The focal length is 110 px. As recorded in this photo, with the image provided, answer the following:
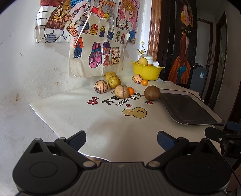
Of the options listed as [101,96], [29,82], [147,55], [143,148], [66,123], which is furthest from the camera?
[147,55]

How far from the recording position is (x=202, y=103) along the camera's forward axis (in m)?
0.366

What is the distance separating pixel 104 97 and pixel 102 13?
0.368m

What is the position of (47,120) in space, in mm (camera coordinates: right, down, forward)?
(-162, 35, 202)

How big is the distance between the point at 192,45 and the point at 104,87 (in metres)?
1.468

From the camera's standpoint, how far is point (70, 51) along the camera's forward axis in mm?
322

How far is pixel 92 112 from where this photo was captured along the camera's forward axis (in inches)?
10.35

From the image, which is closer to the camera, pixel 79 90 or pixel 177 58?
pixel 79 90

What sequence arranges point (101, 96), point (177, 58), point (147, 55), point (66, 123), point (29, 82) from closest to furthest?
point (66, 123), point (29, 82), point (101, 96), point (147, 55), point (177, 58)

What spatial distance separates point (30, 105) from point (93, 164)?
1.004 ft

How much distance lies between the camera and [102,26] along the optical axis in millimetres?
385

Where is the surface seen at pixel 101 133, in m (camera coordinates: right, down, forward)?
(-0.038, 0.052, 0.201)

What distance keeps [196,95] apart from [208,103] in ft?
6.686

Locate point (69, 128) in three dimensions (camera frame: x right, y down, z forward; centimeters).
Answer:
(-10.1, 4.6, 19.6)

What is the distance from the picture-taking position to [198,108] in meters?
0.348

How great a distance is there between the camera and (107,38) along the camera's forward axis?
0.438 meters

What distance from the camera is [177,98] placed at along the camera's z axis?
0.429 meters

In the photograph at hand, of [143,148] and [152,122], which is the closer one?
[143,148]

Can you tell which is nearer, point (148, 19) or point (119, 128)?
point (119, 128)

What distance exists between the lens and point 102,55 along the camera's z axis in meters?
0.459

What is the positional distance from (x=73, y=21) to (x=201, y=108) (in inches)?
22.11

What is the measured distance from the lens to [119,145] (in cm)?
17.9

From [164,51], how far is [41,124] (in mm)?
1017
